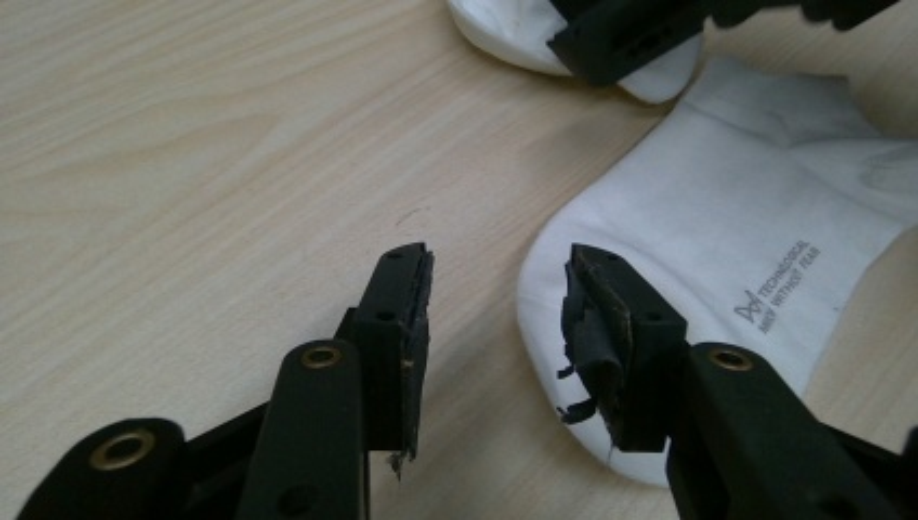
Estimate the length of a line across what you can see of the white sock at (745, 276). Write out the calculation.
True size ~ 8.3 cm
Endpoints: (600, 180), (831, 333)
Apparent size = sqrt((831 - 600)**2 + (333 - 180)**2) = 277 px
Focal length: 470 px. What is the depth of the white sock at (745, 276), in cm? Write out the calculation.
Distance from the camera = focal length * true size / apparent size = 470 * 8.3 / 277 = 14.1 cm
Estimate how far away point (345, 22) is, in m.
0.185
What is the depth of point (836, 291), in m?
0.147
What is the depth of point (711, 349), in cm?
6.9
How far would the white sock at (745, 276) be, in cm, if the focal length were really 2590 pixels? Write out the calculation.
Distance from the camera = focal length * true size / apparent size = 2590 * 8.3 / 277 = 77.6 cm
